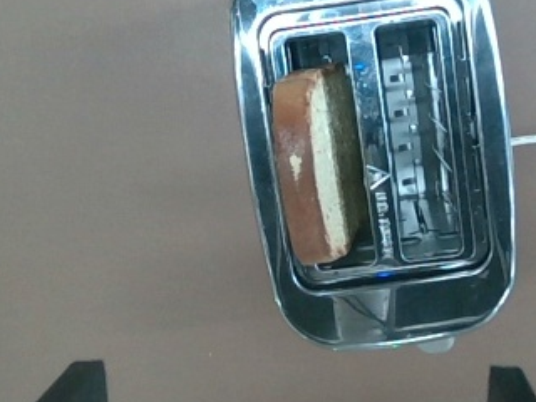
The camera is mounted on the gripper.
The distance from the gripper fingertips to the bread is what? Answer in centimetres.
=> 18.6cm.
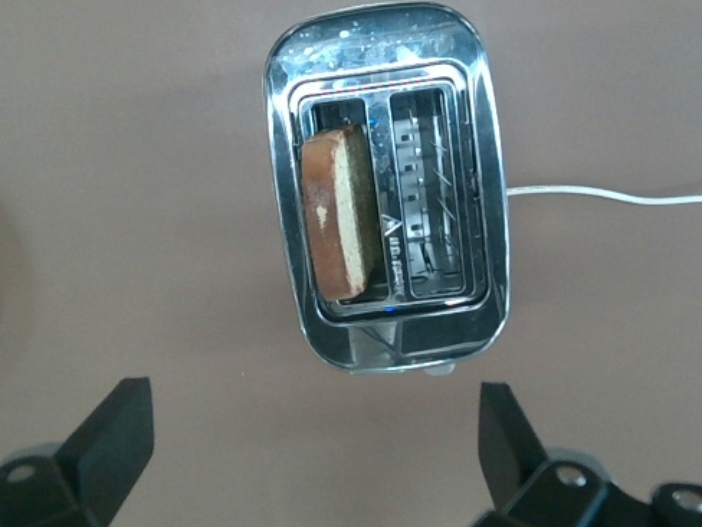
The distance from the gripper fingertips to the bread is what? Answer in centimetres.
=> 18.2cm.
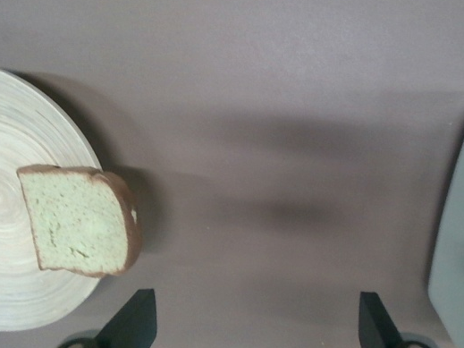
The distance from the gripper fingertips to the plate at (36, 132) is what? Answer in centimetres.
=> 34.0cm.
